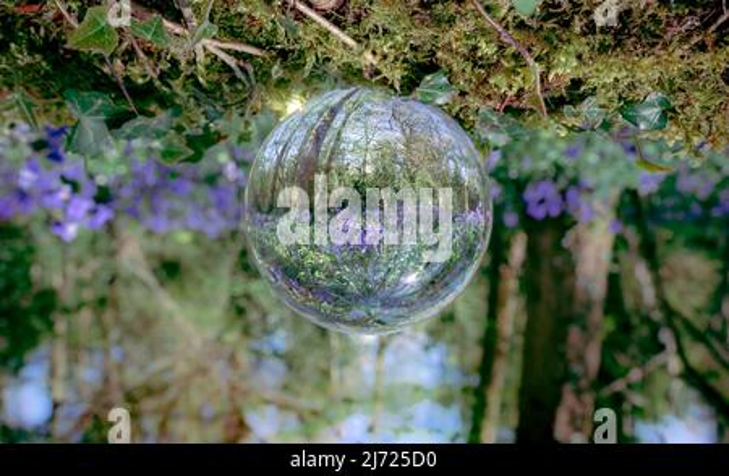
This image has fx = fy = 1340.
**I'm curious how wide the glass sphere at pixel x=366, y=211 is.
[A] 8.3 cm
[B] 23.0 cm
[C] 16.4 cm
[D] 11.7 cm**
A

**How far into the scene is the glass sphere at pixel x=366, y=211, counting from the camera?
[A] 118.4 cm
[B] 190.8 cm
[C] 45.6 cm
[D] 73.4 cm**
C

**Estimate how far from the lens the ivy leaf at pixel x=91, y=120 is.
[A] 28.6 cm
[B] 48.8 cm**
B

